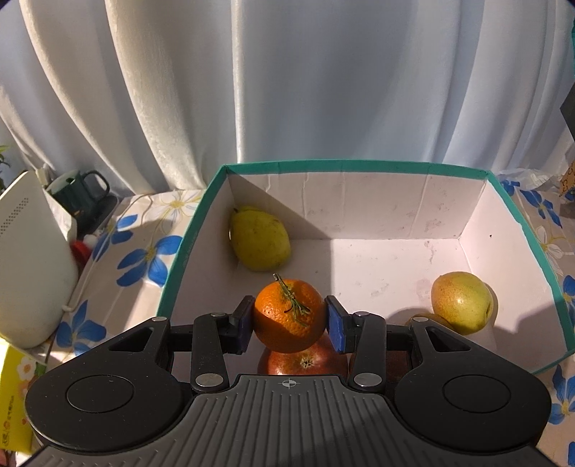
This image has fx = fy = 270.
Prompt: Does the camera see point column 292, row 226 at a greater distance than point column 224, row 232? (yes/no)
Response: Yes

Prompt: Does the camera see point column 282, row 188 at a greater distance than point column 180, row 263? (yes/no)
Response: Yes

Prompt: Does the camera see point column 145, row 243 at a greater distance than point column 417, row 23? (yes/no)
Response: Yes

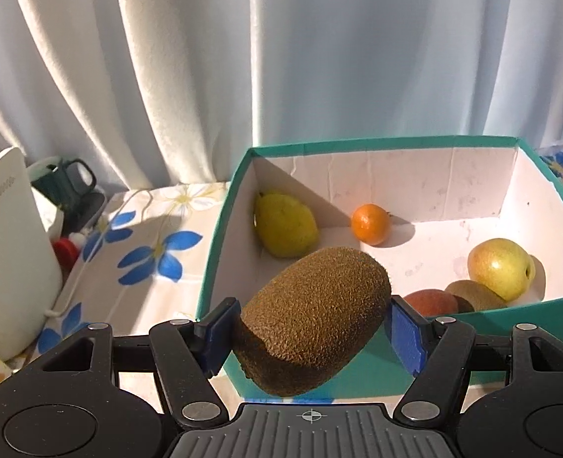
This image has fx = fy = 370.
Prompt: Does the camera see point column 548, row 164 at a greater distance than point column 346, row 307? (yes/no)
Response: Yes

Prompt: Does the camera see point column 17, row 397 at a greater distance than point column 104, row 231? (yes/no)
Response: No

Prompt: Does the camera see point column 4, row 130 at a greater distance than point column 271, row 324? (yes/no)
Response: Yes

